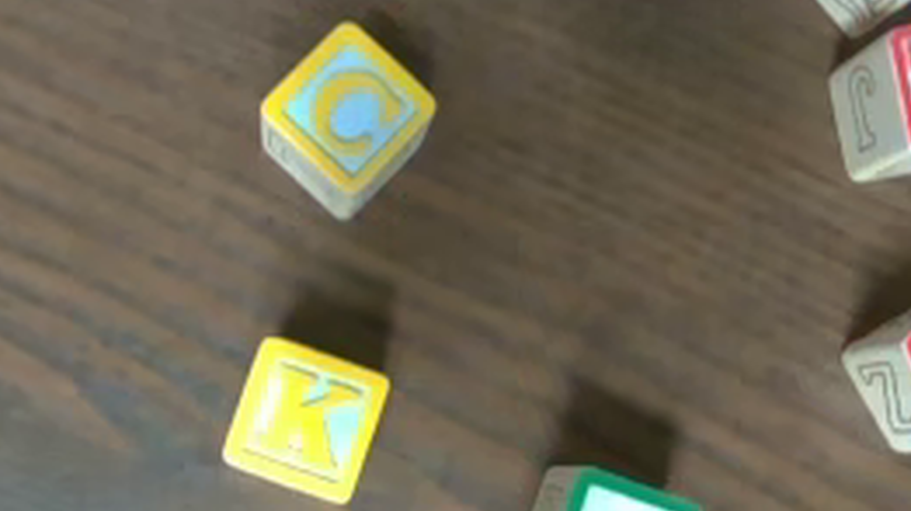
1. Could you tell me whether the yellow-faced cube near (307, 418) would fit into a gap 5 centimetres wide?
yes
